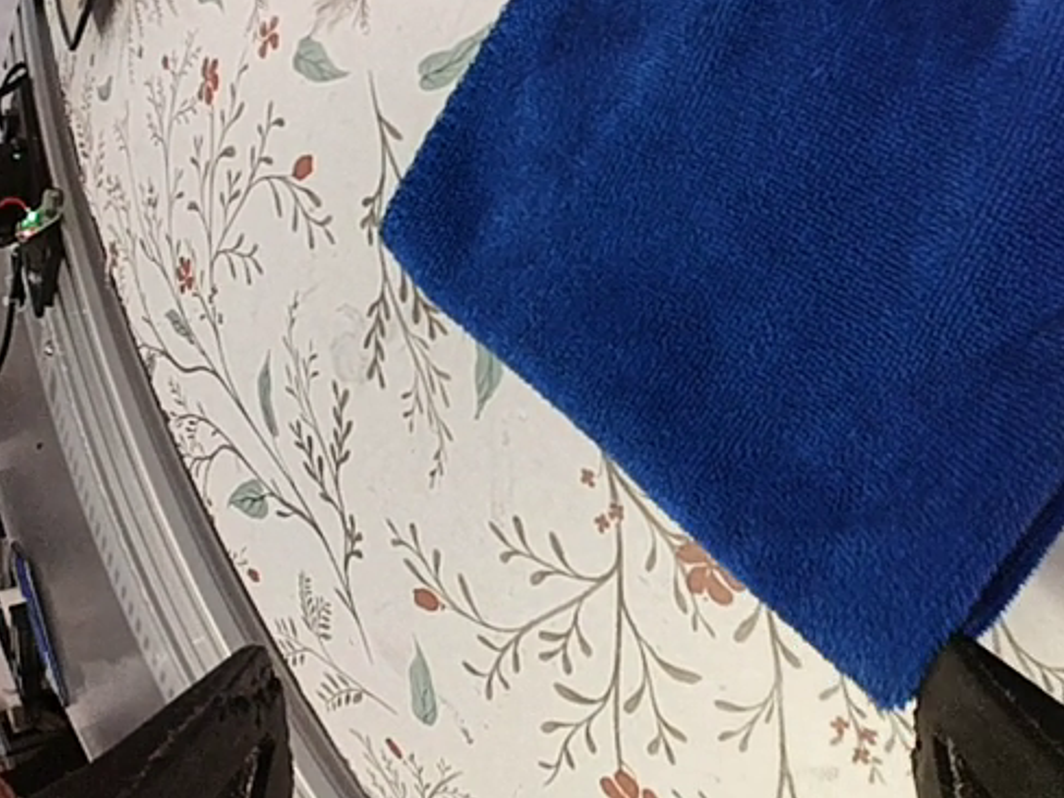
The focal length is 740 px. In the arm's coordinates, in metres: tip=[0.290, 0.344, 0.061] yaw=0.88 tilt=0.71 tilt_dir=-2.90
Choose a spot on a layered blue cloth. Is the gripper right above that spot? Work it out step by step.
Layered blue cloth: at (847, 162)
Going straight down, the gripper lands at: (727, 588)
Error right in the picture ≈ 0.021 m
Error up in the picture ≈ 0.074 m
Picture right, in the arm's axes = (cos(yaw), sin(yaw)) = (cos(0.88), sin(0.88)) = (0.637, 0.771)
Picture up, in the arm's axes = (-sin(yaw), cos(yaw)) = (-0.771, 0.637)
Move = error right · picture right + error up · picture up = 0.021 · (0.637, 0.771) + 0.074 · (-0.771, 0.637) = (-0.044, 0.063) m
New position = tip + move = (0.290, 0.344) + (-0.044, 0.063) = (0.246, 0.407) m
Length of the move = √((-0.044)² + 0.063²) = 0.077 m
Lined up (within 0.02 m)? 0.077 ≥ 0.02, so no
